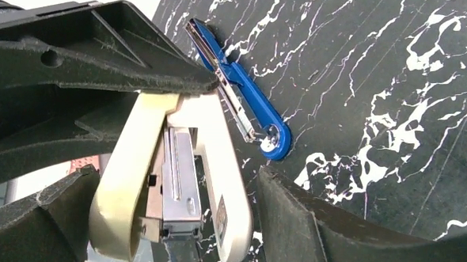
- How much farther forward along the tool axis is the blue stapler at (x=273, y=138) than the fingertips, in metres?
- 0.127 metres.
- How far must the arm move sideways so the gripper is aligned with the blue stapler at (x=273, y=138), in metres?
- Right: 0.088 metres.
